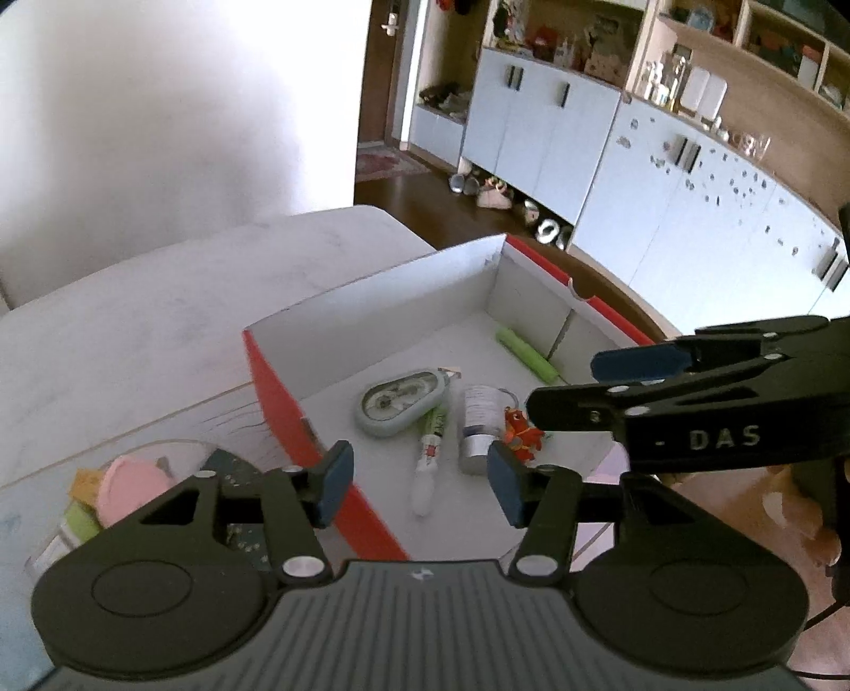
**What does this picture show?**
It shows a black gripper in front of an open white box with red edges that holds a few small objects, on a table in a room with white cabinets.

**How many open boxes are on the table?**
There is one open box on the table.

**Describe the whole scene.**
A black gripper reaches towards a table where an open container holds several small items, including a green stick, a white cylinder and a small orange-red figure. Some other small objects, one of them pink, sit on the table to the left. Behind the table are white cabinets with shelves above them, shoes on the floor and a brown door.

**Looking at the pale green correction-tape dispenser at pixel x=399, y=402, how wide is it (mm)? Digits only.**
43

